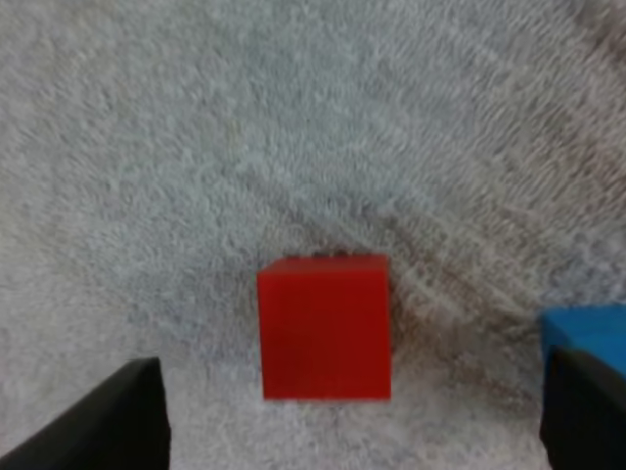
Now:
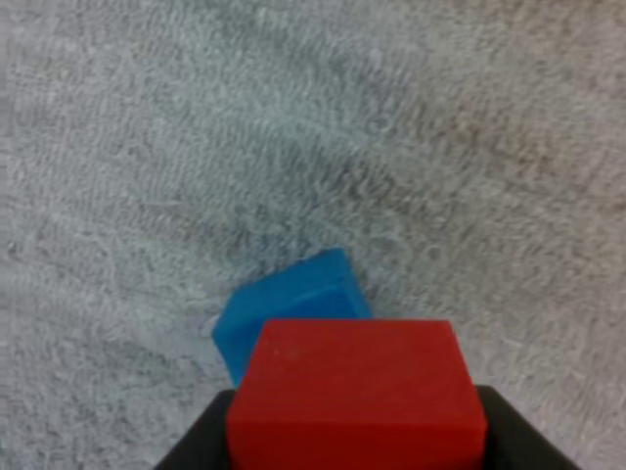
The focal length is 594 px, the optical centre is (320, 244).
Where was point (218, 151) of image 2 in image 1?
[584, 181]
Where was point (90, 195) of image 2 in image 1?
[454, 182]
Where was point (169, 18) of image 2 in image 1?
[591, 58]
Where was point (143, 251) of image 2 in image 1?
[477, 246]
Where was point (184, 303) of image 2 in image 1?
[493, 305]
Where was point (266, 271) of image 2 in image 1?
[581, 303]
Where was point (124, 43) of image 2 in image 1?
[544, 67]
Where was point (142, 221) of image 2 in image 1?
[488, 220]
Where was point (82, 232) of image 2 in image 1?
[432, 212]
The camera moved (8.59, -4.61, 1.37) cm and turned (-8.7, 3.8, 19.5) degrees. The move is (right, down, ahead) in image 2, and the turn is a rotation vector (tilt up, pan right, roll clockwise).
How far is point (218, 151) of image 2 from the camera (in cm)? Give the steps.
Same point in image 1: (584, 181)
Lens distortion: small
With the camera's turn undone = (584, 181) rotated by (8.7, -3.8, -19.5) degrees = (496, 12)
Shift in x = 496 - 218 = 278 px
Pixels from centre = 496 - 320 = 176 px
Depth = (focal length × move right - pixels from centre × move ahead) / shift = (594 × 8.59 - 176 × 1.37) / 278 = (5102.46 - 241.12) / 278 = 4861.34 / 278 = 17.5 cm
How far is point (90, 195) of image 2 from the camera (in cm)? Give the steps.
Same point in image 1: (454, 182)
Lens distortion: small
With the camera's turn undone = (454, 182) rotated by (8.7, -3.8, -19.5) degrees = (373, 56)
Shift in x = 373 - 90 = 283 px
Pixels from centre = 373 - 320 = 53 px
Depth = (focal length × move right - pixels from centre × move ahead) / shift = (594 × 8.59 - 53 × 1.37) / 283 = (5102.46 - 72.61) / 283 = 5029.85 / 283 = 17.8 cm
